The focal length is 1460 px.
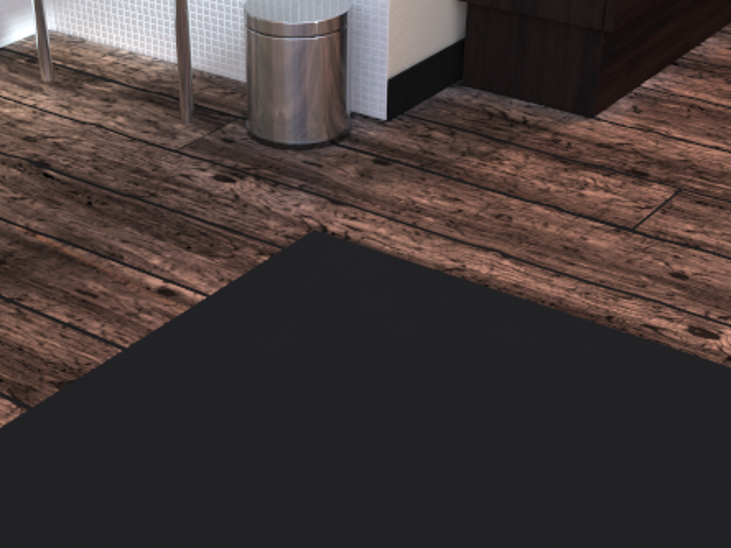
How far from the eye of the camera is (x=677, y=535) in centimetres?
76

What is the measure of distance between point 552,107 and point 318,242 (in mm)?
2238

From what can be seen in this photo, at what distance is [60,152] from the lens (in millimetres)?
2980

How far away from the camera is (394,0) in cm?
300

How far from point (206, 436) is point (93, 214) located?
198 centimetres

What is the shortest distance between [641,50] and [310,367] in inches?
98.0

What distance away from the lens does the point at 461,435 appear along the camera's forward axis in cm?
83

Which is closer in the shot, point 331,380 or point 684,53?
point 331,380

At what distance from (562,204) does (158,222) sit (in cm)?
76

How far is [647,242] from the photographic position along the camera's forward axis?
2.67 metres

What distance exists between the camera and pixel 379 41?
3.04 m

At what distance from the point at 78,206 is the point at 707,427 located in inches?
81.8

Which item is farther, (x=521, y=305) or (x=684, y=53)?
(x=684, y=53)

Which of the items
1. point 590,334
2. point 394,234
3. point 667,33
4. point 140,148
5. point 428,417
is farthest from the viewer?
point 667,33

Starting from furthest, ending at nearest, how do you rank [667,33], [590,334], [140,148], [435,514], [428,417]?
[667,33], [140,148], [590,334], [428,417], [435,514]

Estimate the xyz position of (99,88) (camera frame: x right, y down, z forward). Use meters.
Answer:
(-0.60, -0.42, 3.28)

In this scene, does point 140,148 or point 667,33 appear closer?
point 140,148

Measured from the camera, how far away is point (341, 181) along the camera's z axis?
2.87 metres

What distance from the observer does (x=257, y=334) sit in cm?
91

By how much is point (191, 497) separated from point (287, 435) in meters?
0.07

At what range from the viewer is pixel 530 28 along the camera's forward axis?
123 inches

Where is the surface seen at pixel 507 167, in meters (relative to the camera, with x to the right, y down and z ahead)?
(0.28, -0.21, 2.93)

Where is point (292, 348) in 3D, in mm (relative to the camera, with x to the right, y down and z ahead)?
(-46, 46, 902)
